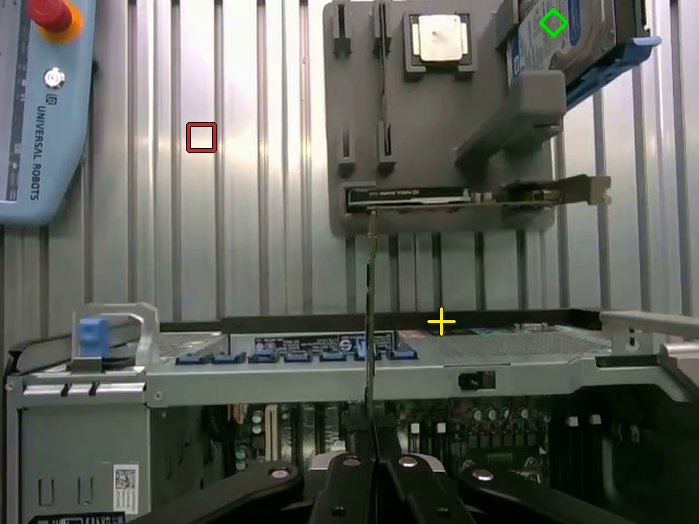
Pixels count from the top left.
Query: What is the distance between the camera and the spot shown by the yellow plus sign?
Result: 37.9cm
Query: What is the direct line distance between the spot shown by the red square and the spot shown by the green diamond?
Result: 30.3cm
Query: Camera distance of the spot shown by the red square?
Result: 39.5cm
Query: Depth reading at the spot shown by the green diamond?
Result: 31.0cm
